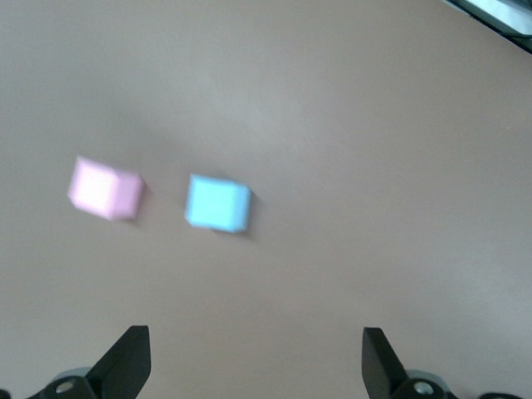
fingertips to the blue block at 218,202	0.32 metres.
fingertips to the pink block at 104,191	0.41 metres.
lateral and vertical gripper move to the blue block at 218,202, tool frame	Left 0.07 metres, up 0.05 metres.
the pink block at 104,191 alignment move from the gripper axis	Left 0.23 metres, up 0.06 metres.
